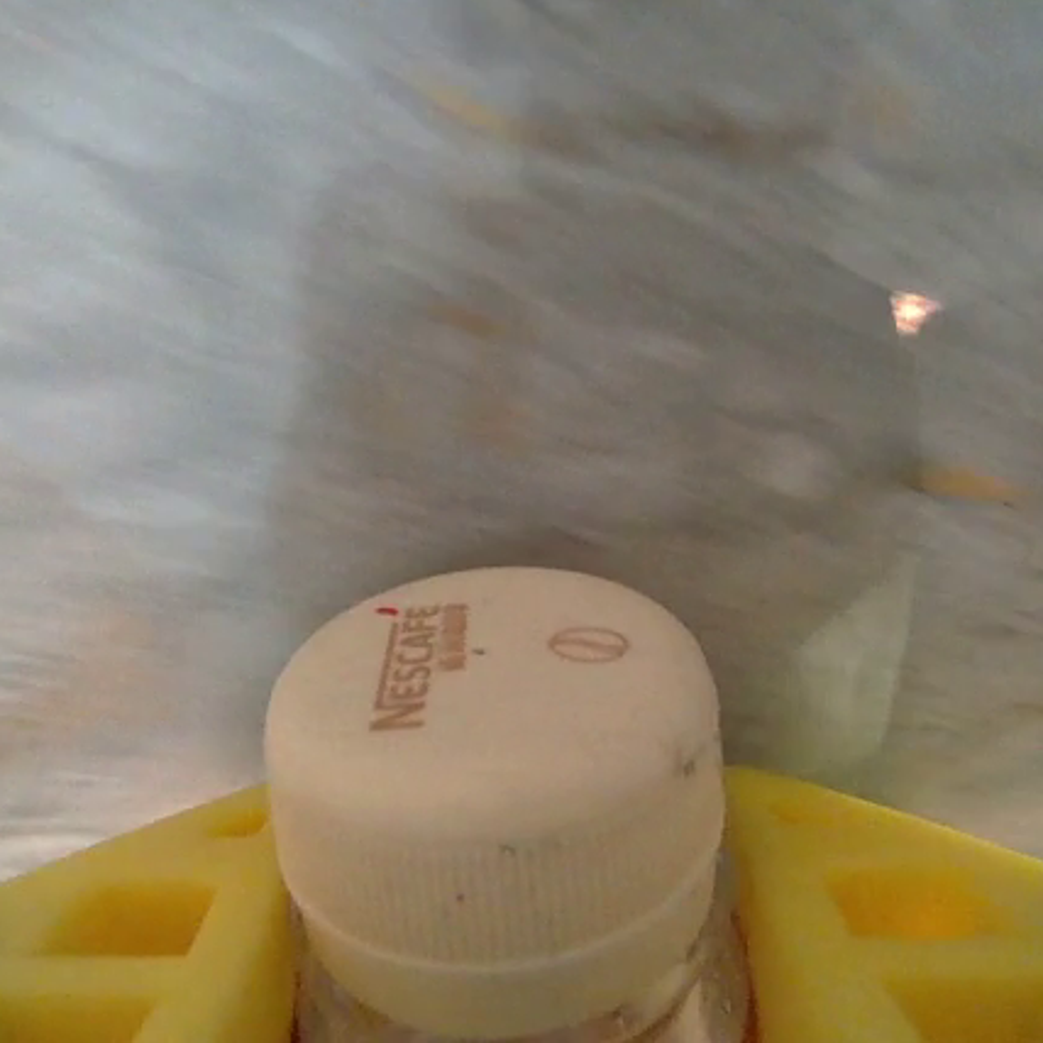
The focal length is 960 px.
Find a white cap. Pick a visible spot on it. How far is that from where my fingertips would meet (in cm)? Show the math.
Where the fingertips would meet: at (519, 819), depth: about 9.3 cm
White cap: at (497, 760), depth: about 6.4 cm
Forward = object depth - fingertip depth = 6.4 - 9.3 = -2.9 cm
Right of the fingertips: about -0.2 cm
Down from the fingertips: about -1.5 cm
Straight-line distance = sqrt(forward^2 + right^2 + down^2) = sqrt((-2.9)^2 + (-0.2)^2 + (-1.5)^2) = 3.3 cm
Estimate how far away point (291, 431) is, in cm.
8.3
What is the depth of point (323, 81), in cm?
7.1
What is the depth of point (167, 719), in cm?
9.8
